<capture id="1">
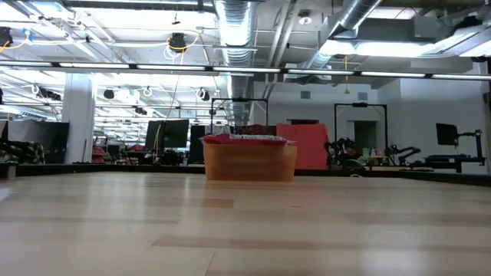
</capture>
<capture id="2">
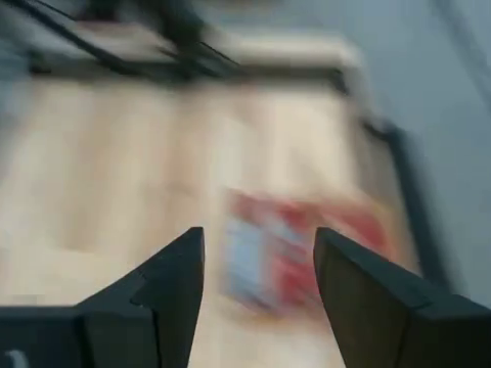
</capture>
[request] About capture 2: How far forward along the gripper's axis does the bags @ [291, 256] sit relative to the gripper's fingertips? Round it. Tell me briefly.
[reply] 13 inches in the pointing direction.
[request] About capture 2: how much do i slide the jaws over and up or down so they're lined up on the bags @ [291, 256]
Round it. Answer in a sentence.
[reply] I'd say 3 inches to the right and 9 inches down.
